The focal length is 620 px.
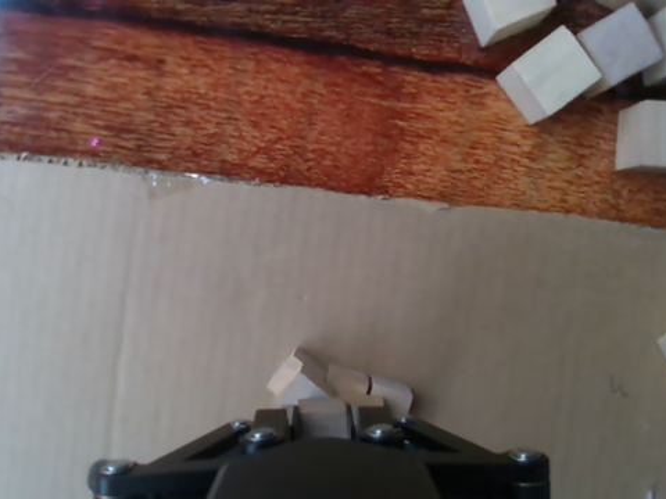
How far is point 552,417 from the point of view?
1.042 feet

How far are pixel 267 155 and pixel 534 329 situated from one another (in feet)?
0.531

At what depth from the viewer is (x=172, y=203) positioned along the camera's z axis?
0.317 metres

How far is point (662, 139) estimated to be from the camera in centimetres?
29.0

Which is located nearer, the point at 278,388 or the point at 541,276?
the point at 278,388

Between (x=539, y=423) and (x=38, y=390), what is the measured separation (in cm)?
25.3

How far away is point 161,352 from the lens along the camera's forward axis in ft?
1.040

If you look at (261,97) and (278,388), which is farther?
(261,97)

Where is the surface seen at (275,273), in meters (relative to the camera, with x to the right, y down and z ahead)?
(-0.029, 0.012, 0.316)

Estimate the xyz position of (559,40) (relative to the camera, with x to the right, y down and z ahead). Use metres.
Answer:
(0.104, -0.096, 0.288)

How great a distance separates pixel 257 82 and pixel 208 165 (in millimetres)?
49

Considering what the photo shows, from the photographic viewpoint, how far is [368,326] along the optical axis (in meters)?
0.316

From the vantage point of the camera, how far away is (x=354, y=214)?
0.316 m

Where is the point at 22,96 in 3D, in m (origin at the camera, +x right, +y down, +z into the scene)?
(-0.159, -0.079, 0.322)

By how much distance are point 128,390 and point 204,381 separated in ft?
0.127

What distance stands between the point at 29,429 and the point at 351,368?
16.6 cm

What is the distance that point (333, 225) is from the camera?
0.316 m

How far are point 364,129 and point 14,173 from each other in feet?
0.583

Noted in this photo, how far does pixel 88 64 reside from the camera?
0.321 meters

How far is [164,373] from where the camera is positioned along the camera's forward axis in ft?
1.040

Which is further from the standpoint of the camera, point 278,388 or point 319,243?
point 319,243
